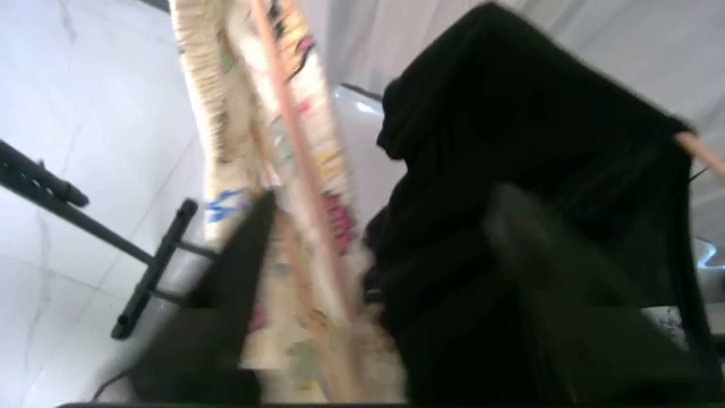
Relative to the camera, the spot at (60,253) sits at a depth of 39.3 inches.
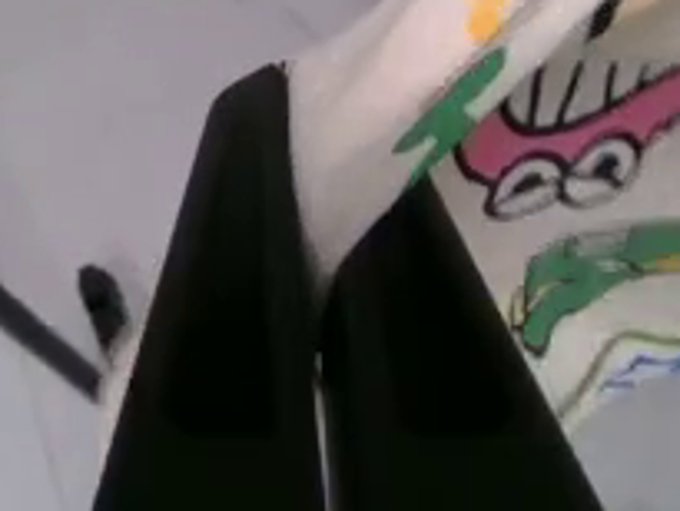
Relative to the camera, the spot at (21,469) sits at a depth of 44.6 inches.
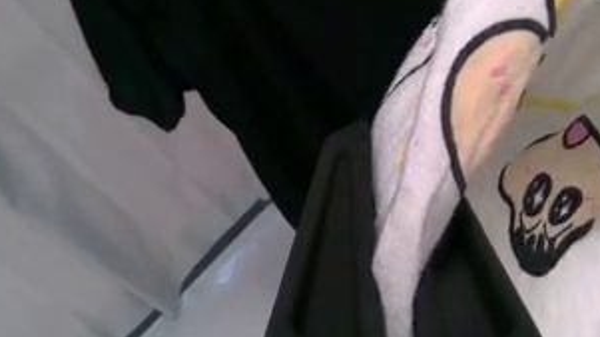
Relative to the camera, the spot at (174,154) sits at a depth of 60.8 inches.
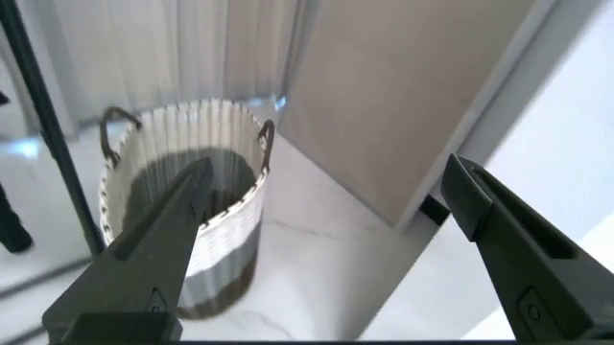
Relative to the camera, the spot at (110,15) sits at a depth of 46.5 inches.
